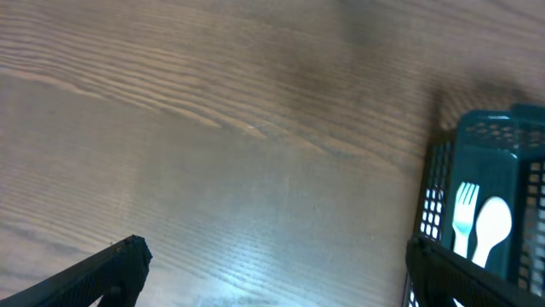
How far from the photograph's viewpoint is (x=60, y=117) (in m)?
0.36

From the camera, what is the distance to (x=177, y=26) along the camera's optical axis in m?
0.36

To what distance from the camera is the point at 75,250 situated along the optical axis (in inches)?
13.49

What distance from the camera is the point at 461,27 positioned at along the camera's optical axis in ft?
1.10

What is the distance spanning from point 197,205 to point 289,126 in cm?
14.7

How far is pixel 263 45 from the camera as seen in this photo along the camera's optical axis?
350 mm

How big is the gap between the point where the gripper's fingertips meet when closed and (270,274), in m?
0.25

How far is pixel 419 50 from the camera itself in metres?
0.34

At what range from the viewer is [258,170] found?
336 mm

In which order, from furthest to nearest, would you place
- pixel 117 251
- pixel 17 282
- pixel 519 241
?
pixel 17 282
pixel 519 241
pixel 117 251

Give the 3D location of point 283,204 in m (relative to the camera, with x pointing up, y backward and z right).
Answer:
(-0.060, -0.331, 0.011)

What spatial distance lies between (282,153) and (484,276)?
10.89 inches

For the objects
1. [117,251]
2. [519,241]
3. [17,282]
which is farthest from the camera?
[17,282]

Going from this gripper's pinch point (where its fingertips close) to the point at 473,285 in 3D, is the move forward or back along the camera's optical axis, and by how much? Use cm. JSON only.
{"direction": "back", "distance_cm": 3.1}

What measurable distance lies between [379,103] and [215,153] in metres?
0.21

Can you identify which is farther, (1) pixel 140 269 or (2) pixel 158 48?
(2) pixel 158 48

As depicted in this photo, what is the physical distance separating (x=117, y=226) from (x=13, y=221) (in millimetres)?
139

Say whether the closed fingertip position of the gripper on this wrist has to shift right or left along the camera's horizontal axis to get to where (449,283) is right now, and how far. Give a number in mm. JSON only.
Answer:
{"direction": "right", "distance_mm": 47}

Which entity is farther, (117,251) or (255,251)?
(255,251)

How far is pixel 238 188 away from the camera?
0.34 metres

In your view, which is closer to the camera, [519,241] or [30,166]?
[519,241]

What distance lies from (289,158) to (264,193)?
5.1cm

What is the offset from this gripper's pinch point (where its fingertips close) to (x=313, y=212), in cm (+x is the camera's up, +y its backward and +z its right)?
(-3.6, -23.2, 4.7)

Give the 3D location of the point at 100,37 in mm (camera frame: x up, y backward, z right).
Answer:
(156, -366, -234)

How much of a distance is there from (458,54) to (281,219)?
293 millimetres

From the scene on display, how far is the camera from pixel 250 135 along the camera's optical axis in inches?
13.41

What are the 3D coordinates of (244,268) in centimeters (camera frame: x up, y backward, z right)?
(-13.5, -32.8, -3.6)
